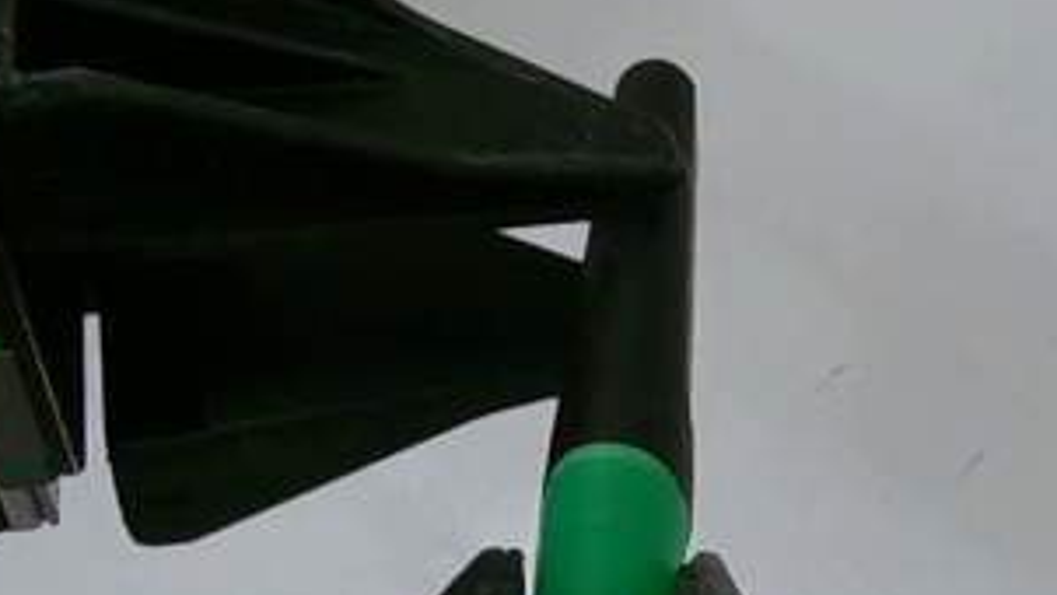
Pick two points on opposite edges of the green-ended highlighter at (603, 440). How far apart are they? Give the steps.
Physical span ≈ 1.5 cm
Endpoints: (555, 437), (691, 448)
Span in pixels = √((691 - 555)² + (448 - 437)²) = 136 px
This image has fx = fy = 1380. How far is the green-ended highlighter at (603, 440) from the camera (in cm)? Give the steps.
Depth = focal length × physical span / span in pixels = 1380 × 1.5 / 136 = 15.2 cm
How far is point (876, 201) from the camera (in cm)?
56.9
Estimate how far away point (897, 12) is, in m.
0.61
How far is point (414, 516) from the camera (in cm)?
54.1
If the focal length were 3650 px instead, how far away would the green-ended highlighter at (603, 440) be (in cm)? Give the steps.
Depth = focal length × physical span / span in pixels = 3650 × 1.5 / 136 = 40.3 cm
